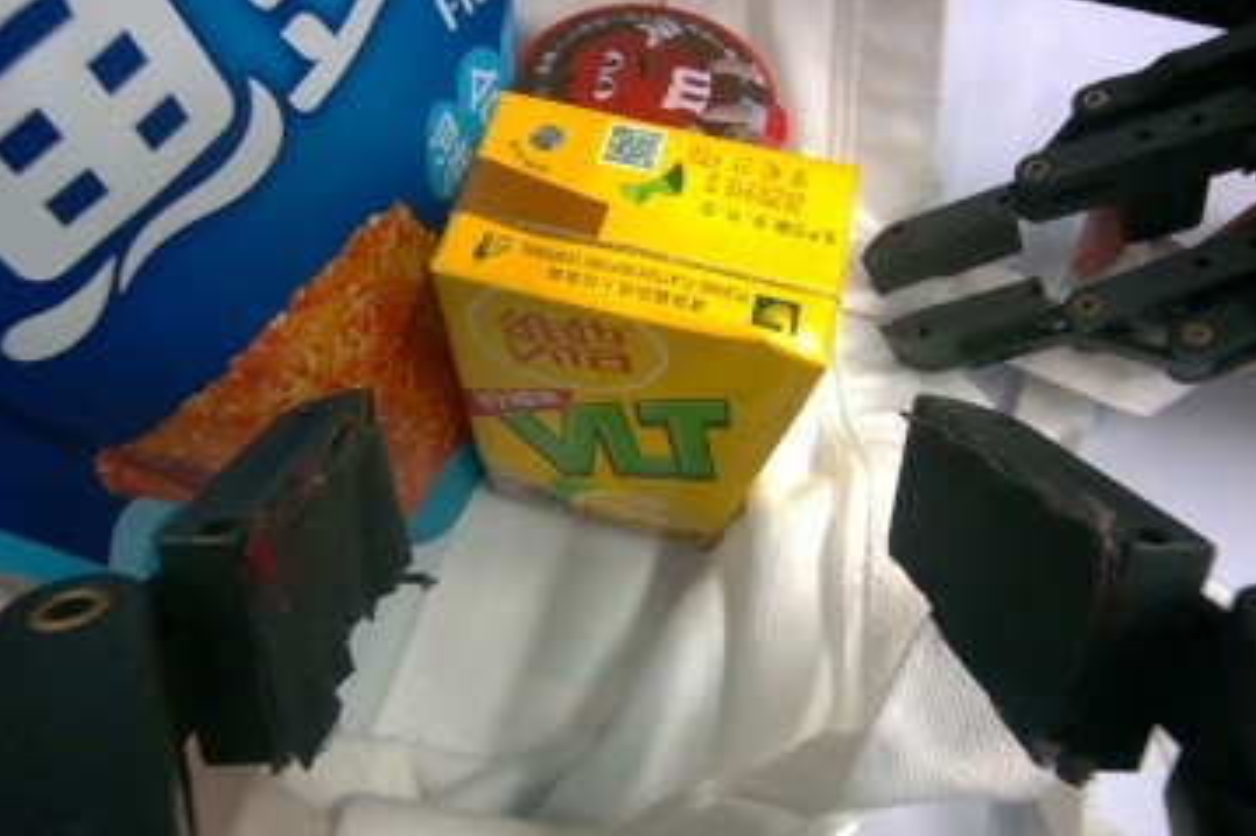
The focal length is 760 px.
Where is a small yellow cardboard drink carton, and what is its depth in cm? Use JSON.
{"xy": [638, 260], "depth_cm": 11.8}
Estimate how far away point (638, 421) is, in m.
0.15
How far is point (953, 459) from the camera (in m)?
0.09
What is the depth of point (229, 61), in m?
0.09
